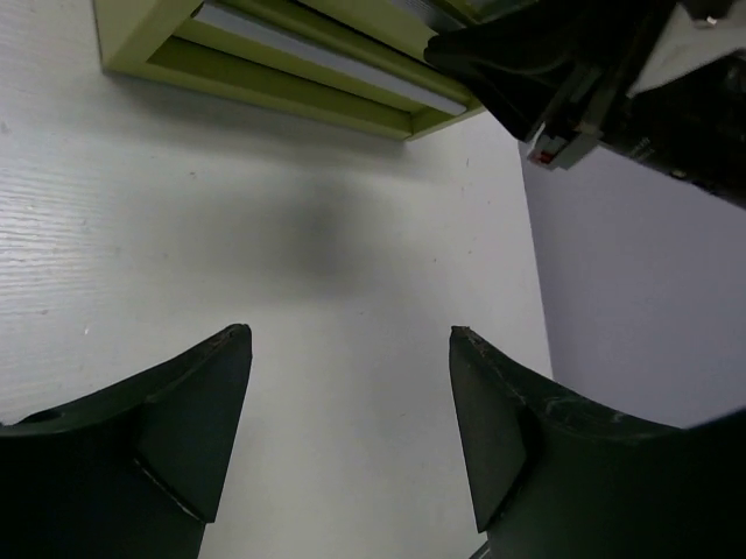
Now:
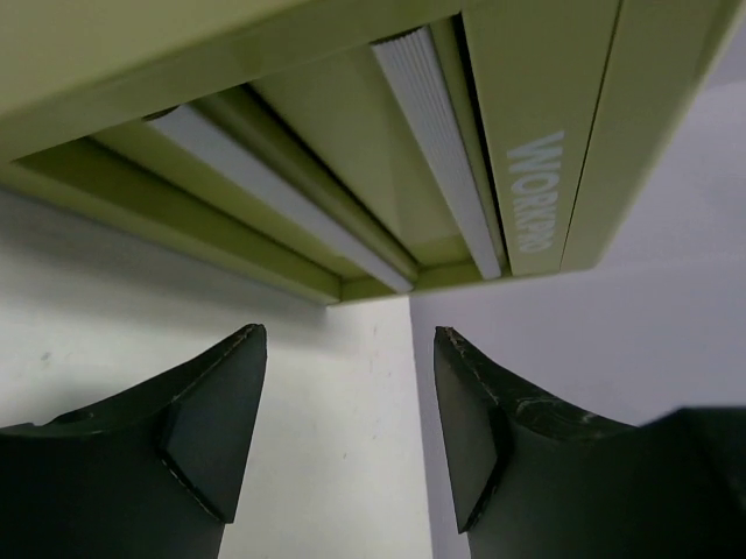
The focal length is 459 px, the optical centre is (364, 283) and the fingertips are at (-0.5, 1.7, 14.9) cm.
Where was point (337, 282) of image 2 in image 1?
[407, 118]
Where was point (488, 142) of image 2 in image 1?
out of view
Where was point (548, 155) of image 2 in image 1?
out of view
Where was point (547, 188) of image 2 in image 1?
out of view
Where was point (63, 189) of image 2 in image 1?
[177, 73]
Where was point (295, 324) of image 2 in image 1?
[377, 156]
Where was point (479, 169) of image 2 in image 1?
out of view
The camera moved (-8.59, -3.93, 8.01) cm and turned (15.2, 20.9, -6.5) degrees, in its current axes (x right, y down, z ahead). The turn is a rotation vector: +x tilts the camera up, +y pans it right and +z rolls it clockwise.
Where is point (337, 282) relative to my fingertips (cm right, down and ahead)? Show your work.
Same point in image 1: (407, 118)
Lens distortion: small
With the camera's turn undone = (407, 118) rotated by (-15.2, -20.9, 6.5) degrees = (249, 241)
Shift in x = 249 - 337 = -88 px
Pixels from centre = 249 - 364 = -115 px
Depth = (focal length · move right - pixels from centre · move ahead) / shift = (459 · (-8.59) - (-115) · 8.01) / (-88) = (-3942.81 - (-921.15)) / (-88) = -3021.66 / (-88) = 34.3 cm
Right of the camera = (x - centre x) · depth / focal length = (337 - 364) · 34.3 / 459 = -2.0 cm
Down from the camera = (y - centre y) · depth / focal length = (282 - 283) · 34.3 / 459 = -0.1 cm
From the fingertips = (right, down, depth) - fingertips = (-2.0, -0.1, 34.3) - (-0.5, 1.7, 14.9) = (-1.5, -1.8, 19.4) cm
Between the fingers? no
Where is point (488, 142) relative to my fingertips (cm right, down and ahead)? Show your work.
Same point in image 1: out of view, so can't triangulate
Depth ≈ 13.9 cm
Right of the camera = (x - centre x) · depth / focal length = (488 - 364) · 13.9 / 459 = 3.8 cm
Down from the camera = (y - centre y) · depth / focal length = (142 - 283) · 13.9 / 459 = -4.3 cm
From the fingertips = (right, down, depth) - fingertips = (3.8, -4.3, 13.9) - (-0.5, 1.7, 14.9) = (4.3, -6.0, -1.0) cm
Between the fingers? no
